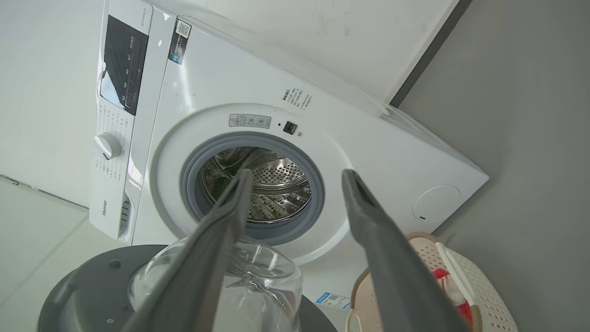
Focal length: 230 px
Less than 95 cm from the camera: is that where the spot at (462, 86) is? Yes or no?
Yes.

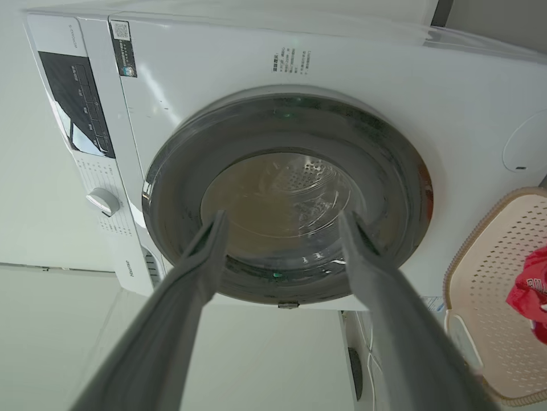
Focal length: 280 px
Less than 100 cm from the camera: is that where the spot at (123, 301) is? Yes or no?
No.

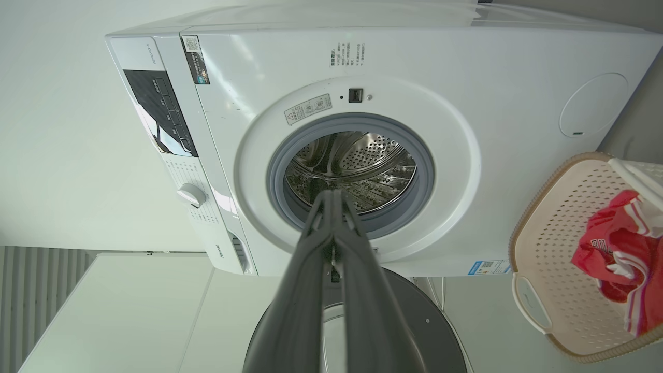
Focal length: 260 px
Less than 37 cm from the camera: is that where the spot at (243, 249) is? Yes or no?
No.

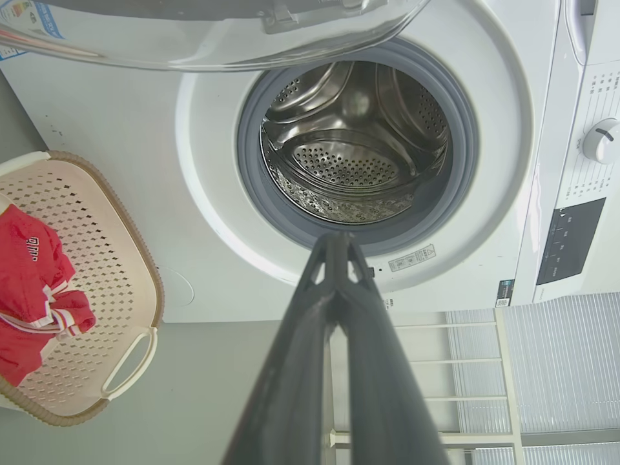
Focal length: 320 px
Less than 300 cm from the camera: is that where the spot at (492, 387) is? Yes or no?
Yes.

